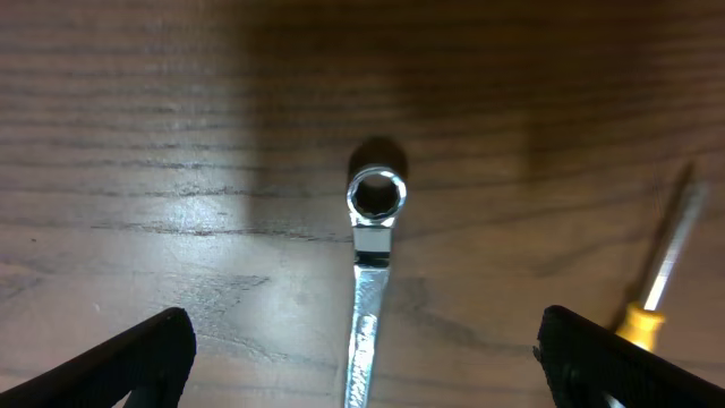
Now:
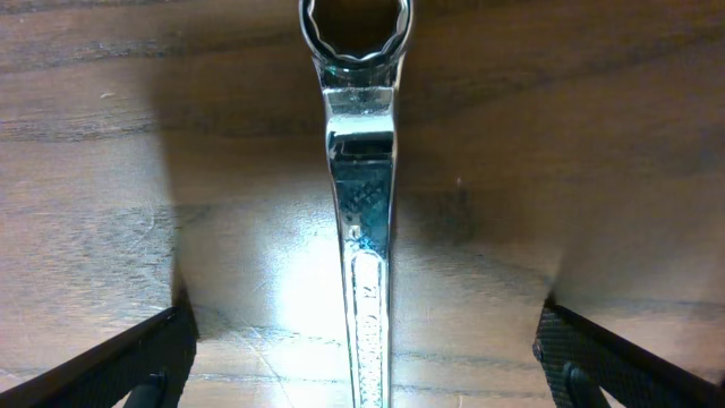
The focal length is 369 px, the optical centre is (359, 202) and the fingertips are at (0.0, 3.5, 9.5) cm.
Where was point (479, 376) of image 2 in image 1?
[427, 393]
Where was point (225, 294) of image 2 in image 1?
[266, 332]
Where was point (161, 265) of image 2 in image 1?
[227, 312]
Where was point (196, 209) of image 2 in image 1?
[261, 279]
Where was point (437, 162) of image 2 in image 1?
[409, 261]
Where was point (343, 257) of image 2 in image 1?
[353, 316]
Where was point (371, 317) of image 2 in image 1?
[364, 351]
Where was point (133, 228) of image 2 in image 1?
[214, 288]
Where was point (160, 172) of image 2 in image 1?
[243, 256]
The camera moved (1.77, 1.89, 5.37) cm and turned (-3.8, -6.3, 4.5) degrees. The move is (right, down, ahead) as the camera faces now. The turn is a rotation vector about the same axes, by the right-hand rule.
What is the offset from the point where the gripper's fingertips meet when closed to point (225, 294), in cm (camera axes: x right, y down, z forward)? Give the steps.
Same point in image 1: (266, 332)
Lens distortion: small
With the camera's turn undone = (266, 332) rotated by (3.8, 6.3, -4.5) degrees = (319, 308)
Disparity in x = 319 - 225 = 94 px
Pixels from centre = 319 - 359 = -40 px
Depth = (focal length * move right - pixels from centre * move ahead) / disparity = (369 * 1.77 - (-40) * 5.37) / 94 = (653.13 - (-214.8)) / 94 = 867.93 / 94 = 9.2 cm
Right of the camera = (x - centre x) * depth / focal length = (225 - 359) * 9.2 / 369 = -3.3 cm
Down from the camera = (y - centre y) * depth / focal length = (294 - 202) * 9.2 / 369 = 2.3 cm
Offset = (right, down, depth) - fingertips = (-3.3, 2.3, 9.2) - (0.0, 3.5, 9.5) = (-3.3, -1.2, -0.3) cm
Would the fingertips close on that exact spot? maybe
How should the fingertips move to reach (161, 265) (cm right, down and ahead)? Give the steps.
Same point in image 1: (227, 312)
Lens distortion: small
With the camera's turn undone = (227, 312) rotated by (3.8, 6.3, -4.5) degrees = (281, 291)
Disparity in x = 281 - 161 = 120 px
Pixels from centre = 281 - 359 = -78 px
Depth = (focal length * move right - pixels from centre * move ahead) / disparity = (369 * 1.77 - (-78) * 5.37) / 120 = (653.13 - (-418.86)) / 120 = 1071.99 / 120 = 8.9 cm
Right of the camera = (x - centre x) * depth / focal length = (161 - 359) * 8.9 / 369 = -4.8 cm
Down from the camera = (y - centre y) * depth / focal length = (265 - 202) * 8.9 / 369 = 1.5 cm
Offset = (right, down, depth) - fingertips = (-4.8, 1.5, 8.9) - (0.0, 3.5, 9.5) = (-4.8, -2.0, -0.6) cm
Would the fingertips close on that exact spot? no
